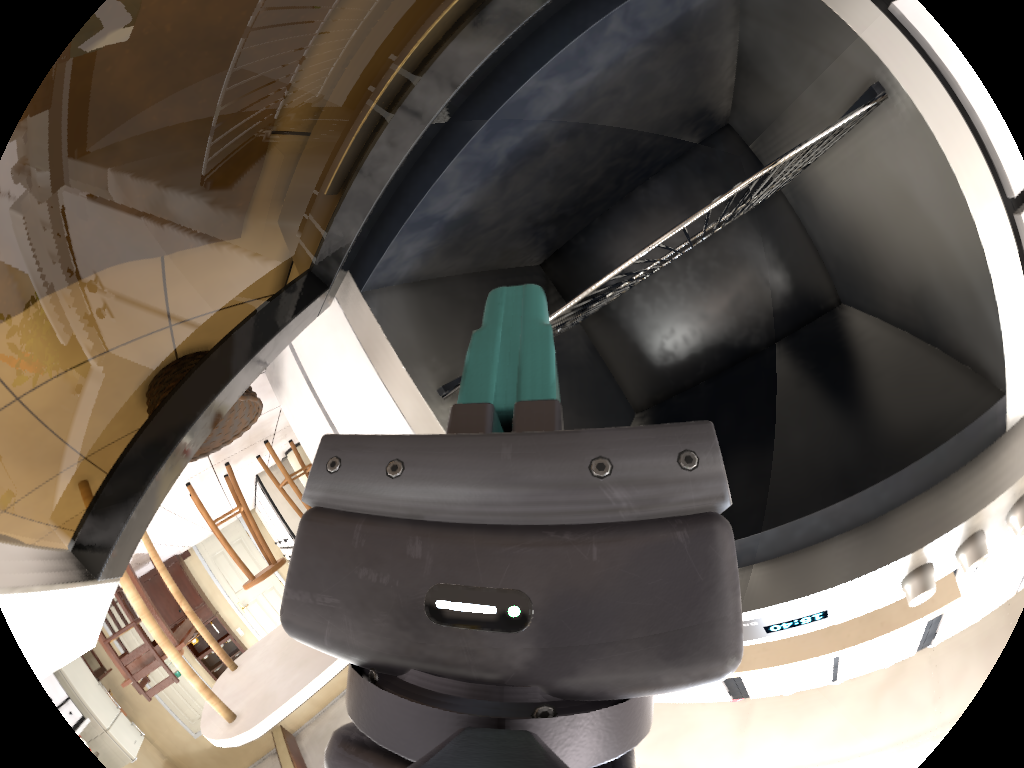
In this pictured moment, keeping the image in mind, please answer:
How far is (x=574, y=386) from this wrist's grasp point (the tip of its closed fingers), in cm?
57.4

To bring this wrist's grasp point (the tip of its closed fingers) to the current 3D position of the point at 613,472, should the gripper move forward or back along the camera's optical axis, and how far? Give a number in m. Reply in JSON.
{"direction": "back", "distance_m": 0.069}

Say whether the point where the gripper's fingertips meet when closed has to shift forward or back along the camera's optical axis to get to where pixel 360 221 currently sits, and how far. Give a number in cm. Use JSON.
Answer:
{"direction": "forward", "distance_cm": 17.6}

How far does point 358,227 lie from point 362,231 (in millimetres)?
12

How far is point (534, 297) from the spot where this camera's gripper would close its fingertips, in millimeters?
23

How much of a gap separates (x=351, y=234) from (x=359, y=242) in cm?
2.6

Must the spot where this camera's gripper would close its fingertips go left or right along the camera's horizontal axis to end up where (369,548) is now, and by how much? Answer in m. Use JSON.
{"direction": "left", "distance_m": 0.033}

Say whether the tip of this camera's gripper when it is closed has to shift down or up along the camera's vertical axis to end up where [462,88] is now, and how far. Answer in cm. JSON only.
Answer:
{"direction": "up", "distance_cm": 22.4}

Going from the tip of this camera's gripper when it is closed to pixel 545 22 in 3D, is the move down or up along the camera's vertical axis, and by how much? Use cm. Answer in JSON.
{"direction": "up", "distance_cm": 30.2}

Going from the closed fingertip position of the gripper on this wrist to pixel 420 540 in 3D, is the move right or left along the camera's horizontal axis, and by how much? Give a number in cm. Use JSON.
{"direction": "left", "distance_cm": 2.2}

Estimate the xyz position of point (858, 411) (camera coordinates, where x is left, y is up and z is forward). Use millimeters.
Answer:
(-414, -33, 248)

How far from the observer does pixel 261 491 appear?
2038mm

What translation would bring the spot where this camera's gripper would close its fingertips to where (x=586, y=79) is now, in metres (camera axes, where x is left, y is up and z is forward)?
(-0.071, 0.284, 0.106)

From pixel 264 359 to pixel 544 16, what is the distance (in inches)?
17.31

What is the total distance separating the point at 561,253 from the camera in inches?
31.63

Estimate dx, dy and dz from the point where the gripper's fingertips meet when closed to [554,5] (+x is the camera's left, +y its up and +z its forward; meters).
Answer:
(-0.029, 0.278, 0.013)

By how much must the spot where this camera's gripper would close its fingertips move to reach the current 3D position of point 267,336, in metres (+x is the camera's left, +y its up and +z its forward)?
(0.265, 0.027, 0.162)

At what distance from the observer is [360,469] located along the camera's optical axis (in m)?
0.070

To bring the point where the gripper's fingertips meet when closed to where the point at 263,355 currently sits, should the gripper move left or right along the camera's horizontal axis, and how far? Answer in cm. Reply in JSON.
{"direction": "left", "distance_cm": 27.8}

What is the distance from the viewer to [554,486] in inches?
2.40
